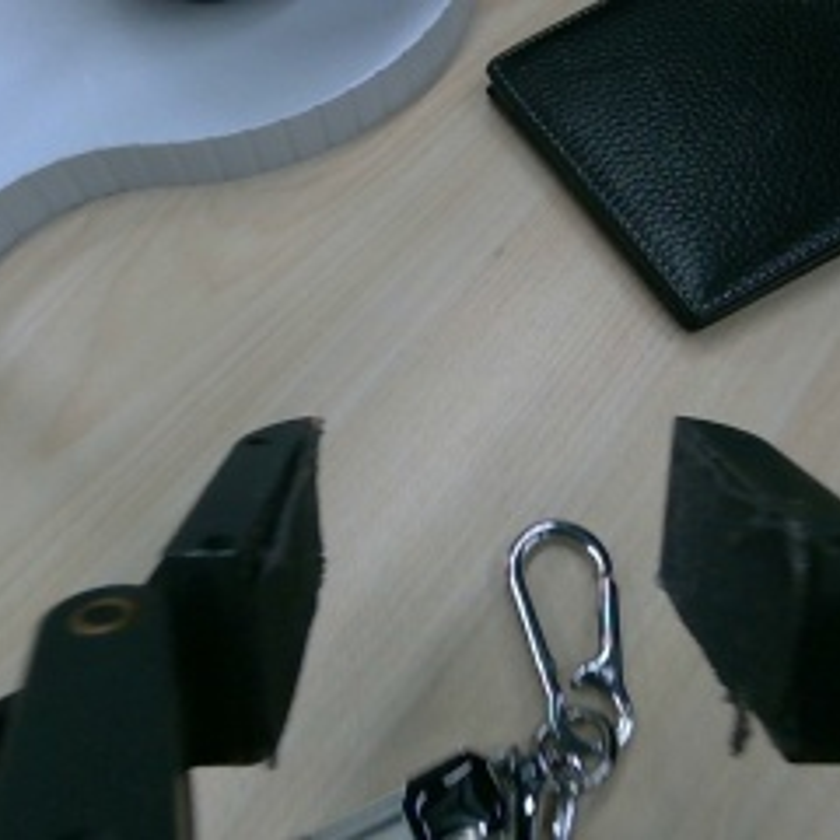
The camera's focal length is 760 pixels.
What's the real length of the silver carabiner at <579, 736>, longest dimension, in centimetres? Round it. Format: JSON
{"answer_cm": 5}
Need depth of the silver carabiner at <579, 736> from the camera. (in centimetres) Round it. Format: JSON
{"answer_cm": 14}
